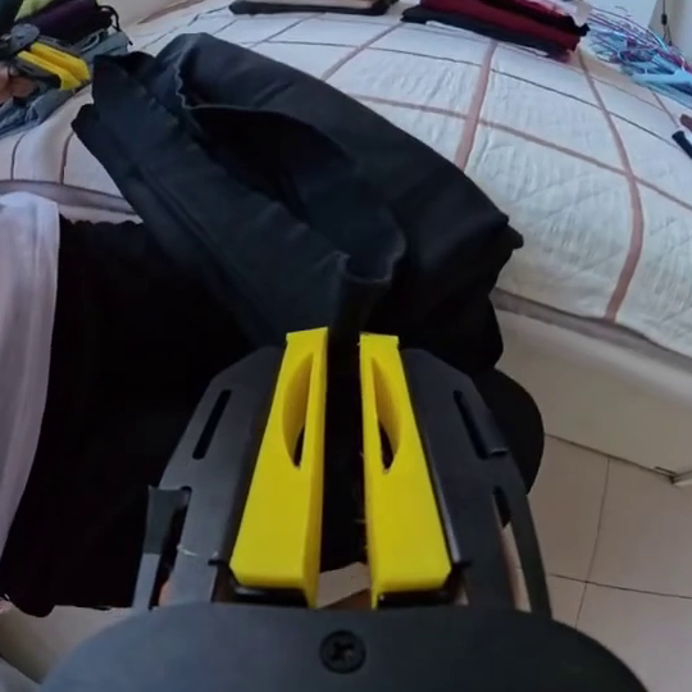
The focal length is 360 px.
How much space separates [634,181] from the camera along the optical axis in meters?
0.281

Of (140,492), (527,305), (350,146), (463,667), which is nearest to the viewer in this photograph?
(463,667)

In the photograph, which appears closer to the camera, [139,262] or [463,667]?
[463,667]

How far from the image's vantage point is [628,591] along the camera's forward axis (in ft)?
1.722

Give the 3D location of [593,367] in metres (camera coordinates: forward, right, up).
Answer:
(0.335, 0.270, -0.018)

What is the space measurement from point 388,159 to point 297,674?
0.934 feet

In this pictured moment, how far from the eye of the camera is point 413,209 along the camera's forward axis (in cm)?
23.3

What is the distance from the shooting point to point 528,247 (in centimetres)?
29.0

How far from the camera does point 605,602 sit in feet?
1.710

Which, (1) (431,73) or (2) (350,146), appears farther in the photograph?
(1) (431,73)

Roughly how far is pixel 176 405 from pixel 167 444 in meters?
0.034

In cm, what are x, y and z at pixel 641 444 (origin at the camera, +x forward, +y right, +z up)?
(56.8, 60.9, -18.6)

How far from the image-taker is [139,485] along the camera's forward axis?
0.663ft

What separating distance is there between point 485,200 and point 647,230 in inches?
7.14

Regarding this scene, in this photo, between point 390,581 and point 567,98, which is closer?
point 390,581

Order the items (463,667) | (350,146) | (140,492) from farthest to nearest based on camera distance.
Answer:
(350,146) → (140,492) → (463,667)

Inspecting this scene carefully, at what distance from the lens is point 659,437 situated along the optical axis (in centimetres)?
51.1

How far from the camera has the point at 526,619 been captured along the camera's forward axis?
4.2cm

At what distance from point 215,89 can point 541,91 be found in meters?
0.400

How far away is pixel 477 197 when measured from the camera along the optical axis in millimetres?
240

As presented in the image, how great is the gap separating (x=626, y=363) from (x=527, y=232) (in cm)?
18.0

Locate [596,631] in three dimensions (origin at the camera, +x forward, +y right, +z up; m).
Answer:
(0.492, 0.541, -0.594)

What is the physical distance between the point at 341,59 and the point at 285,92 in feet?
0.621
